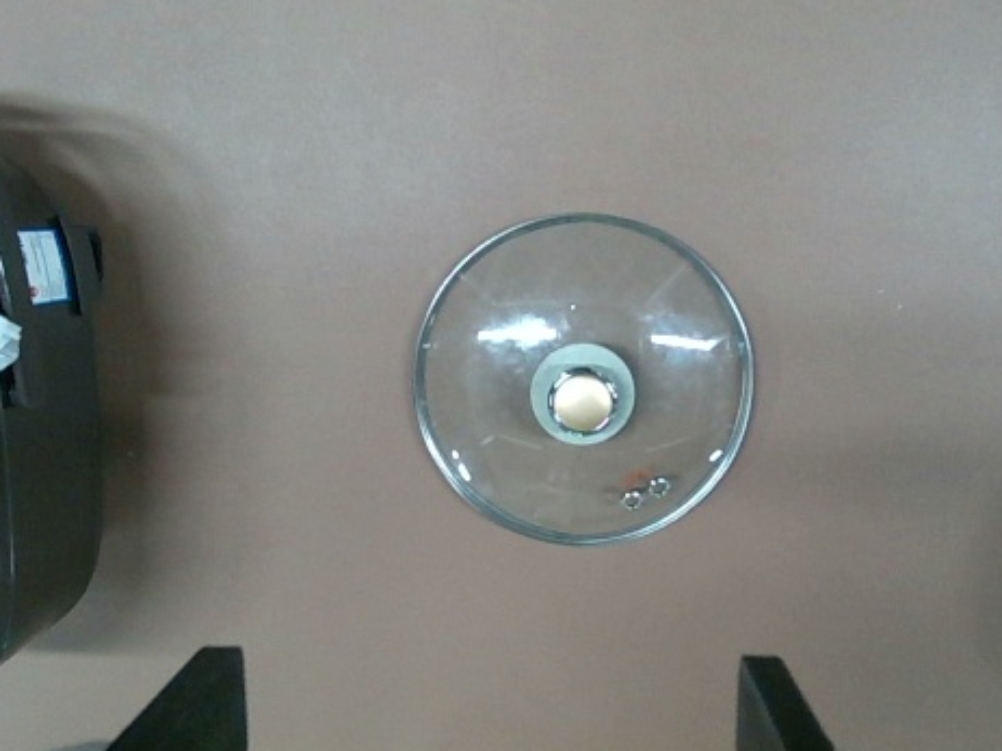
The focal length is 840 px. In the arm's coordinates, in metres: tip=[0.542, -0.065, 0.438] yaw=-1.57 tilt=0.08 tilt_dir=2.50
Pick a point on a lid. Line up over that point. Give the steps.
Lid: pixel (585, 358)
Going straight down, the gripper lands at: (558, 388)
Gap right in the image ≈ 0.018 m
Gap up in the image ≈ 0.018 m
Image right, in the arm's axes = (cos(yaw), sin(yaw)) = (cos(-1.57), sin(-1.57)) = (0.001, -1.000)
Image up, in the arm's axes = (-sin(yaw), cos(yaw)) = (1.000, 0.001)
Move = gap right * image right + gap up * image up = 0.018 * (0.001, -1.000) + 0.018 * (1.000, 0.001) = (0.018, -0.018) m
New position = tip + move = (0.542, -0.065) + (0.018, -0.018) = (0.560, -0.083) m
Length of the move = sqrt(0.018^2 + (-0.018)^2) = 0.025 m
Lined up to begin with (within 0.02 m)? 0.025 >= 0.02, so no
